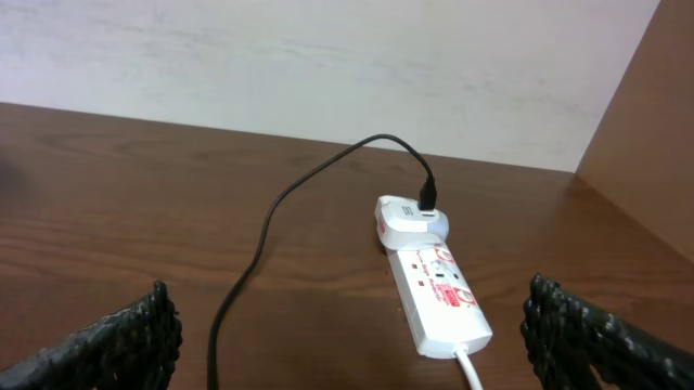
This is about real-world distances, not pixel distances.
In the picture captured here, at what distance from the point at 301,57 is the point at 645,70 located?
54.6 centimetres

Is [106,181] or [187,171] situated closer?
[106,181]

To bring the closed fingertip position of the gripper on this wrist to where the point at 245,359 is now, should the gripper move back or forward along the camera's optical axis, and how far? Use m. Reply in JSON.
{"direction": "forward", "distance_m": 0.156}

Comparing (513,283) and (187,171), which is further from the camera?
(187,171)

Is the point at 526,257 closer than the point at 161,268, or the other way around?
the point at 161,268

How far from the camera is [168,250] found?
1.089 ft

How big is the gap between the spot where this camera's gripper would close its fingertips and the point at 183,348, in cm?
20.9

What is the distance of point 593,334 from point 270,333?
244mm

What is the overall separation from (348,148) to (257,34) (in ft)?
0.723

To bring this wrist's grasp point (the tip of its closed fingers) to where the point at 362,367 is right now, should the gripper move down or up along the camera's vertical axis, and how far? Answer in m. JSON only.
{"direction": "down", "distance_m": 0.094}

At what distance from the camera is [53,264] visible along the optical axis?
0.296 meters

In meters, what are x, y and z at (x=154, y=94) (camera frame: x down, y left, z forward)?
(-0.156, 0.300, 0.553)

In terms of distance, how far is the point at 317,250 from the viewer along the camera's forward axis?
14.38 inches

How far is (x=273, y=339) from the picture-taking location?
26.9cm

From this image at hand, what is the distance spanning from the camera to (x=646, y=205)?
1.770 ft

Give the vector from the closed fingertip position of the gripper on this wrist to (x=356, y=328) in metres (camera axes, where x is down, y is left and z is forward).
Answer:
(0.077, -0.010, 0.194)

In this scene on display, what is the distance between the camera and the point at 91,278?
0.290 m

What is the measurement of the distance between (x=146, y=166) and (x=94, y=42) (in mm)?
222

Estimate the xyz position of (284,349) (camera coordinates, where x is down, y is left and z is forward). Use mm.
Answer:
(117, 44, 263)

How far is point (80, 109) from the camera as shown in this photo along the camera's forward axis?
557 mm

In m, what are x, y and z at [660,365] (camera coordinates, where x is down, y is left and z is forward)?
(0.028, -0.051, 0.056)

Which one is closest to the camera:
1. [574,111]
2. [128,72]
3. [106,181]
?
[106,181]

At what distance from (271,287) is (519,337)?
0.736ft

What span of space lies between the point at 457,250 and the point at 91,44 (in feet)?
1.918

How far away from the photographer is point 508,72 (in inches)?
22.77

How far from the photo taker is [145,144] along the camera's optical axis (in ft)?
1.653

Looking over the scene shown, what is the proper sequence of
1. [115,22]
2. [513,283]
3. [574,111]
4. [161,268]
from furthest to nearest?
[574,111]
[115,22]
[513,283]
[161,268]
